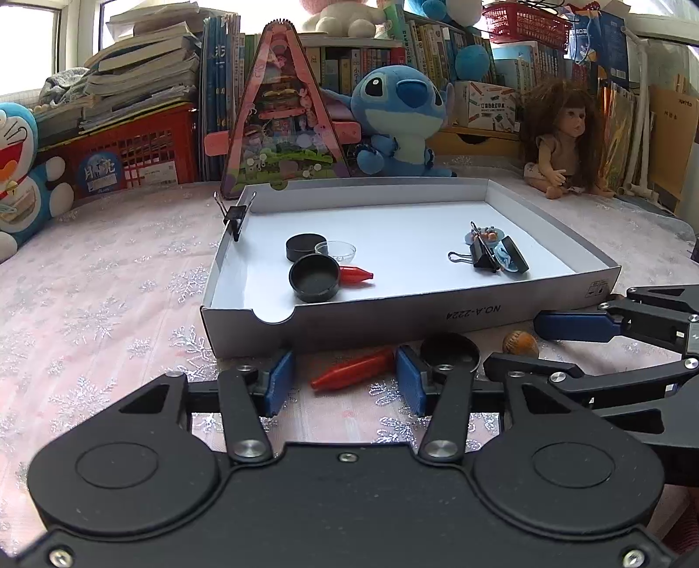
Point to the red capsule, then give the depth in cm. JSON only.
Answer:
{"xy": [354, 368], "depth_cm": 15.2}

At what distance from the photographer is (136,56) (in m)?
0.337

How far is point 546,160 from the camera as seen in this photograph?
1.616 ft

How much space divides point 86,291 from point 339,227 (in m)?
0.246

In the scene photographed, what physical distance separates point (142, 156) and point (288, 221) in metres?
0.332

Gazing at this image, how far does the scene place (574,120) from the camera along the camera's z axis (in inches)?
17.37

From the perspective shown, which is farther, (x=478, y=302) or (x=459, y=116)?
(x=459, y=116)

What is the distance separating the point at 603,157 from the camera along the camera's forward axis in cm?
57.6

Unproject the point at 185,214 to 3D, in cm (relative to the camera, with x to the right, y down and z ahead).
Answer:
(-19.8, -7.5, 35.8)

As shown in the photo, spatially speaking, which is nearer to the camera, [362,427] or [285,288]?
[362,427]

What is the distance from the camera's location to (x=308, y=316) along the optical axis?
0.499 feet

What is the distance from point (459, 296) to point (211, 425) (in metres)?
0.138

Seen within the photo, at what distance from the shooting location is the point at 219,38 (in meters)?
0.384

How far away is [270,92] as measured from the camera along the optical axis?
1.251 feet

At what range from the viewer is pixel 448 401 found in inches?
3.14

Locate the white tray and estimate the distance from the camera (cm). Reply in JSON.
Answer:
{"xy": [437, 316], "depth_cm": 16.7}

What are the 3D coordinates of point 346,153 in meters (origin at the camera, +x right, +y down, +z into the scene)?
(-0.002, -0.180, 0.455)

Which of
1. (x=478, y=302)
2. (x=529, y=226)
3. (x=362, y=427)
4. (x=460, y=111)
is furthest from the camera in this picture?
(x=460, y=111)

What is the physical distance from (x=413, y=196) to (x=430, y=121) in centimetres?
15.0
